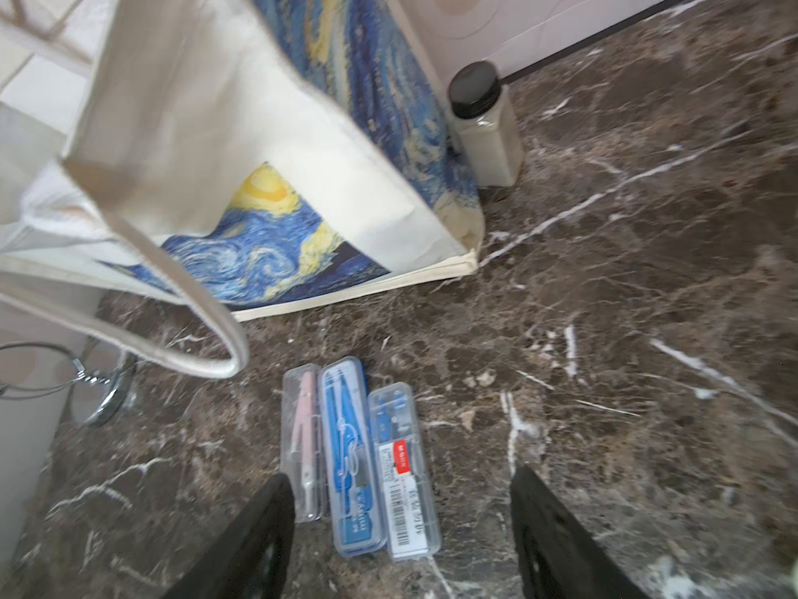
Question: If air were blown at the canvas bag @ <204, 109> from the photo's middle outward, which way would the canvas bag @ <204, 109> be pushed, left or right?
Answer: Left

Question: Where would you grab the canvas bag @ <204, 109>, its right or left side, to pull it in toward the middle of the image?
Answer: Right

